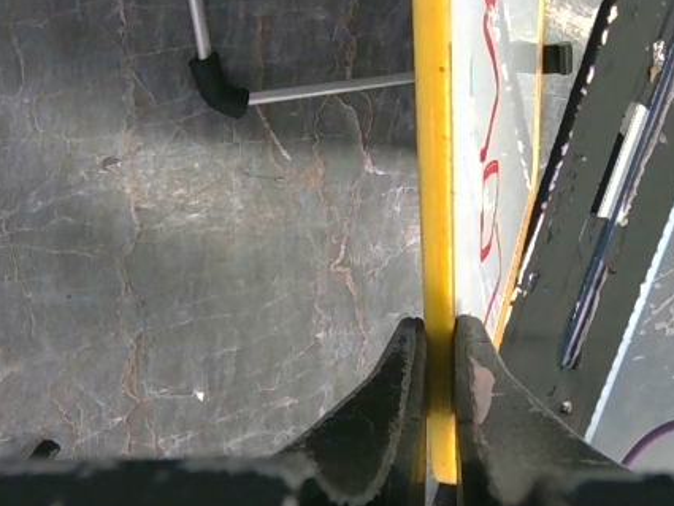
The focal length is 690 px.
Q: How much farther from the camera is the surface at [216, 357] than the surface at [78, 99]?
A: About 0.061 m.
Q: How much farther from the camera is the surface at [232, 42] than the surface at [573, 443]?
A: About 0.181 m.
Q: How much farther from the camera is the surface at [95, 354] than the surface at [497, 357]?
A: About 0.169 m.
Q: Find the depth of the surface at [440, 273].
A: About 0.126 m.
Q: What is the direct line distance between the surface at [497, 357] and the surface at [95, 354]?
A: About 0.206 m.
Q: Between the surface at [216, 357] and the surface at [440, 273], what's the distance?
A: About 0.197 m.
Q: Quick check: how far is the surface at [573, 443] from the surface at [232, 42]?
A: About 0.217 m.
